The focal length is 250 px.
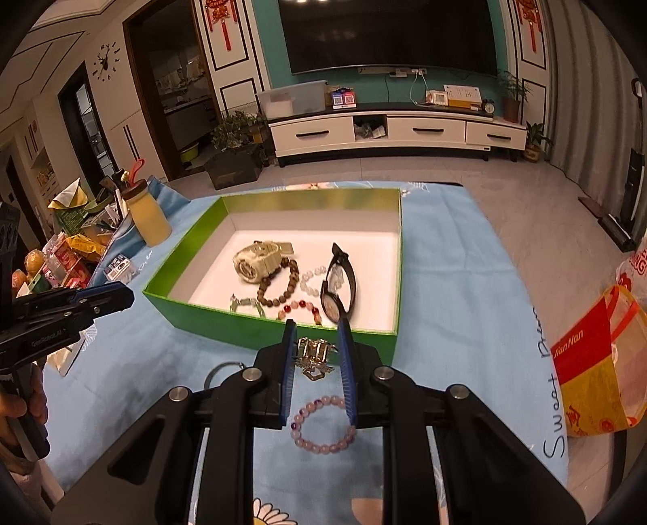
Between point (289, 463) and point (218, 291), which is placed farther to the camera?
point (218, 291)

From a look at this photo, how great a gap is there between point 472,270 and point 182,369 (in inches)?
14.68

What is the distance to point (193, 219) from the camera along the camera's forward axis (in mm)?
495

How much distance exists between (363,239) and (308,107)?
1.582 metres

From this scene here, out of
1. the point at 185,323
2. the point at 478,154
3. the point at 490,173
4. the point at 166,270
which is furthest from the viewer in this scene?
the point at 478,154

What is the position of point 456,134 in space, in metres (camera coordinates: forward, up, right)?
(1.439, 0.940, 1.006)

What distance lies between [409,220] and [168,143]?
2861mm

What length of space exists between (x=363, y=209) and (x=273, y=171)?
167.6cm

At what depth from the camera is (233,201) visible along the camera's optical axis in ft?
1.223

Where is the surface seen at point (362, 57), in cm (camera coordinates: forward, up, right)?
(135.1, 152.2, 32.1)

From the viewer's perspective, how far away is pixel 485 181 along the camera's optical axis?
1.332m

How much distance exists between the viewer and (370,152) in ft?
5.620

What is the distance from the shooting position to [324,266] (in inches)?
12.39

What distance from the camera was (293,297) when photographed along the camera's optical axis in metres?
0.292

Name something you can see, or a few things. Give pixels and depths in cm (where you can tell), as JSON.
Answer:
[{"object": "purple bead bracelet", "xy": [324, 424]}, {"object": "orange bag", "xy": [595, 355]}, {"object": "silver metal link bracelet", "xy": [313, 355]}, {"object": "thin grey hoop", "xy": [220, 370]}, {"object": "green box", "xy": [389, 342], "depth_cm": 16.7}]

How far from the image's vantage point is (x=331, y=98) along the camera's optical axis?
154.1cm

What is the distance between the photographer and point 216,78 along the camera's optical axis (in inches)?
60.99
